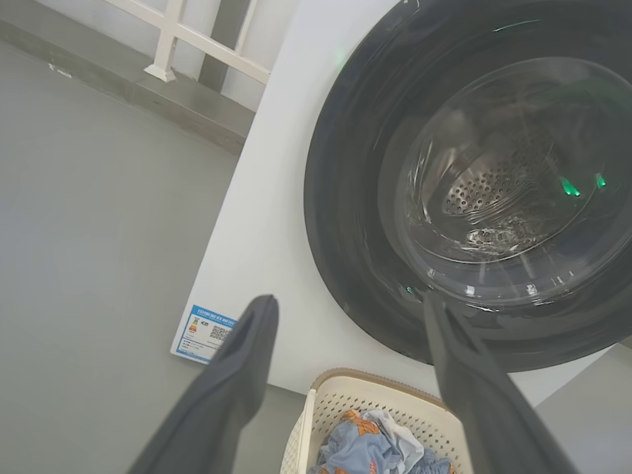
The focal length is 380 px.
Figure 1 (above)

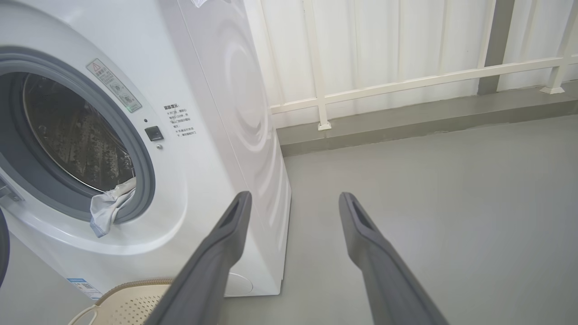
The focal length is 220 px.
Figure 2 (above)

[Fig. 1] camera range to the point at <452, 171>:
43.6 centimeters.
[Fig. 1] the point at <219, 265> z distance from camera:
48.7 centimeters.
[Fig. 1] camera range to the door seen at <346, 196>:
40.0 centimeters.
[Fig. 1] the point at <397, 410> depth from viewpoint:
57.4 centimeters.
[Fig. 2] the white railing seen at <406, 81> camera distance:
110.2 centimeters.
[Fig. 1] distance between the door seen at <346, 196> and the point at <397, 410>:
37.7 centimeters.
